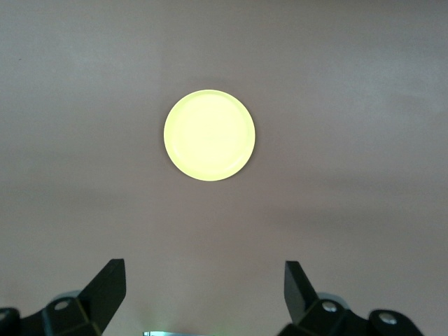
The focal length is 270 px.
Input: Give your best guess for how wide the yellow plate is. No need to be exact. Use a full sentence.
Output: To fit around the yellow plate, the fingers should spread 18 cm.
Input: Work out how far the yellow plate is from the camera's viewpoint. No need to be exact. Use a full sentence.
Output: The camera sees the yellow plate at a depth of 56 cm.
